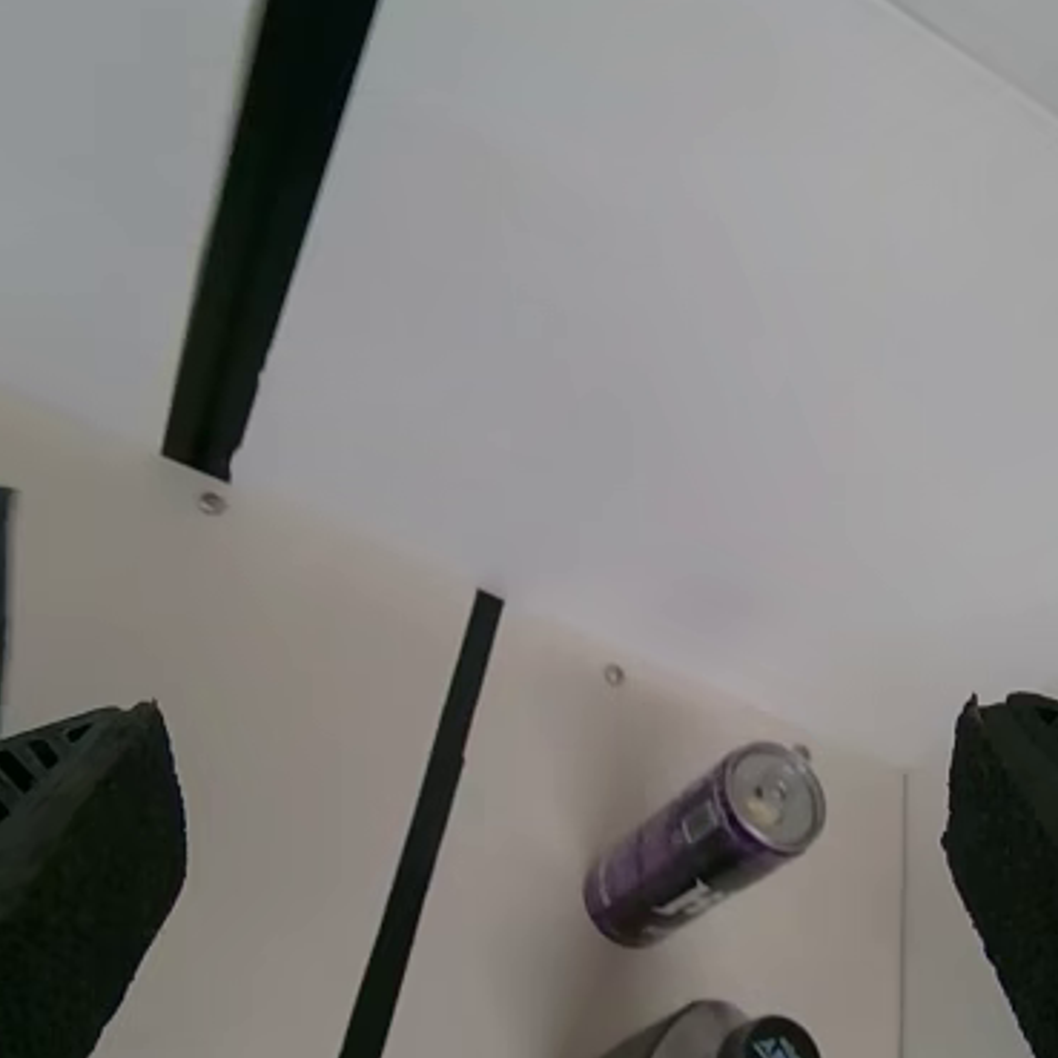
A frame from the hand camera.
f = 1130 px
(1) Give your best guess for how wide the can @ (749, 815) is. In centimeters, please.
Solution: 5
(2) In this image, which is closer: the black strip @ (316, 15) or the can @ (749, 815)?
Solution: black strip
